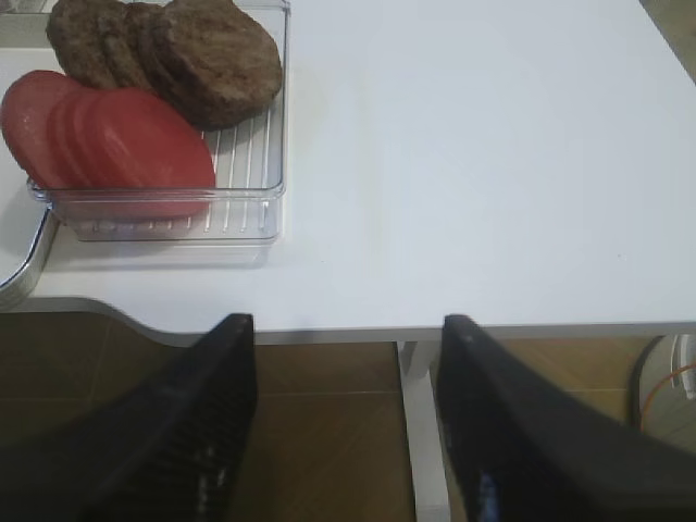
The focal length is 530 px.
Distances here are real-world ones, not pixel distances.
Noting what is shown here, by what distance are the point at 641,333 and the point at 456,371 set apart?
257 millimetres

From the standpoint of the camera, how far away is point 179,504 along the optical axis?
0.072 m

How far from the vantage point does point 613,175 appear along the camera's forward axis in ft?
1.228

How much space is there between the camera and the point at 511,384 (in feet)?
0.279

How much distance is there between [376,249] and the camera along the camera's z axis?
326 mm

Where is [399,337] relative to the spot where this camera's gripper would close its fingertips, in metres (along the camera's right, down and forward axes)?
(0.028, 0.028, 0.182)

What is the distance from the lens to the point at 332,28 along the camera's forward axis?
18.13 inches

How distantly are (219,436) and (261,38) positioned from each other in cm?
34.4

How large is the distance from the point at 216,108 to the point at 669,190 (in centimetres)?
31.0

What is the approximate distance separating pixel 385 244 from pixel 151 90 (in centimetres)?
17.7

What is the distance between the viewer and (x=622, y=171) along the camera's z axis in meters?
0.377

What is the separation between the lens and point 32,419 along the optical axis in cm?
100.9

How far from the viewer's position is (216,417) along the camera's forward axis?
0.090 metres

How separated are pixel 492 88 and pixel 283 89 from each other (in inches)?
6.55

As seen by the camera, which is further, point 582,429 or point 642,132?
point 642,132

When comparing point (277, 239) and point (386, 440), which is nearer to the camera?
point (277, 239)

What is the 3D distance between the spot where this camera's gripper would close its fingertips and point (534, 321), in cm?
20.9

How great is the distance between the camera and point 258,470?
991 millimetres

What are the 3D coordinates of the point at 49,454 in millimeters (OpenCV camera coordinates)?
(-35, 24, 62)

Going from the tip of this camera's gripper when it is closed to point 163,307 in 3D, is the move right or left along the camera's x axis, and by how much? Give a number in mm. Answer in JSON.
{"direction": "left", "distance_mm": 103}

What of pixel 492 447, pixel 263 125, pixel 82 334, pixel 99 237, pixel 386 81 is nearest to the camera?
pixel 492 447

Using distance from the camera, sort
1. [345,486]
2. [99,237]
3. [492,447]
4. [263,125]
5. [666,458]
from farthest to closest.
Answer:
[345,486] > [263,125] > [99,237] > [492,447] > [666,458]

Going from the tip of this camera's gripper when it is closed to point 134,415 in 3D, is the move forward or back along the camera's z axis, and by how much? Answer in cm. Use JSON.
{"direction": "back", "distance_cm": 4.8}

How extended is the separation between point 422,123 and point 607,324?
0.616ft

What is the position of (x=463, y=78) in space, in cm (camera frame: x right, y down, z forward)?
(9.1, -13.3, 42.9)

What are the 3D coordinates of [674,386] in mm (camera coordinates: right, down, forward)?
(615, 270, 1018)

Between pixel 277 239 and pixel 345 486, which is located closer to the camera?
pixel 277 239
